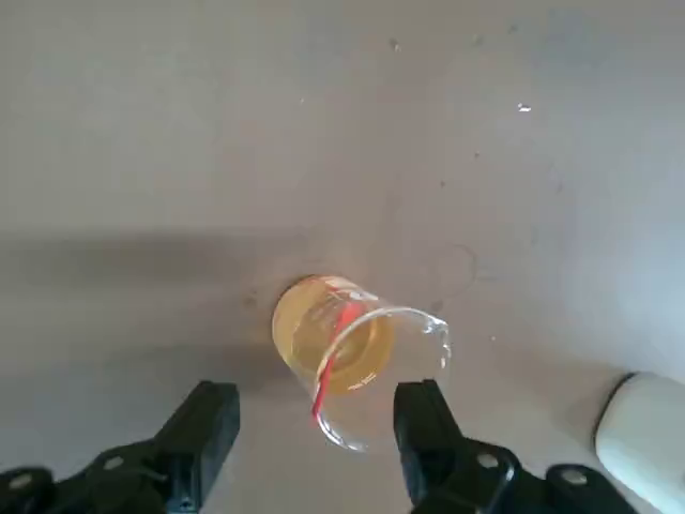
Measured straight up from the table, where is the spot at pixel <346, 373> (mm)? 37 mm
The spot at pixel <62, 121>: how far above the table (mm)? 0 mm
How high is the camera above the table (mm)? 260 mm
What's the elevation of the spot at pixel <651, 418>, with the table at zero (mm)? 43 mm
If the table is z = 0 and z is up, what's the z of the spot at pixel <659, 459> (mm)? 64 mm
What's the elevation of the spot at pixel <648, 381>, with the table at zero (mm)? 17 mm
